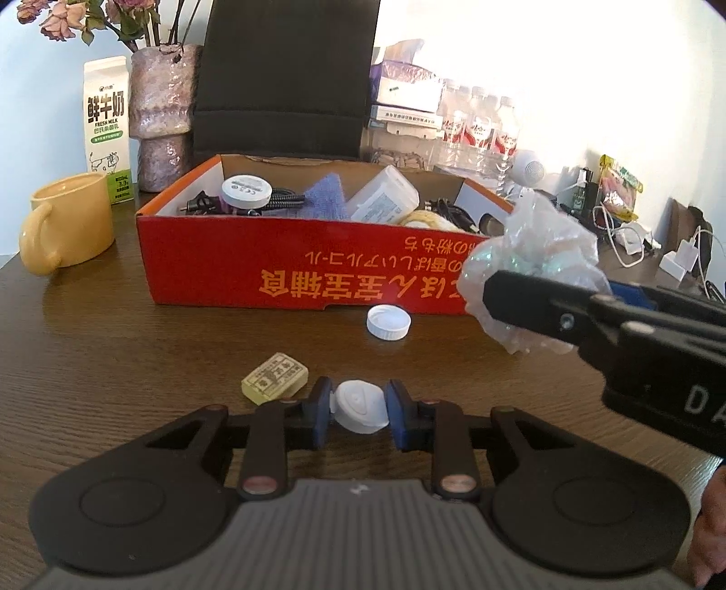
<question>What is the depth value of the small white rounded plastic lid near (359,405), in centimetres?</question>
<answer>~13.5 cm</answer>
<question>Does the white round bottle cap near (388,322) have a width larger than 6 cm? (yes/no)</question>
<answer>no</answer>
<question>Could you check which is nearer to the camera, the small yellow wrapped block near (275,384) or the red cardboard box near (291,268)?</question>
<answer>the small yellow wrapped block</answer>
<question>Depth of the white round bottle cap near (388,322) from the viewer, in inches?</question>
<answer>~9.1 in</answer>
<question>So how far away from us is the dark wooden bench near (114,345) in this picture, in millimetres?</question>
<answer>~181 mm</answer>
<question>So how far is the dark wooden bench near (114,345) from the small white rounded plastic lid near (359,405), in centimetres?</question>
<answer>~17.1 cm</answer>
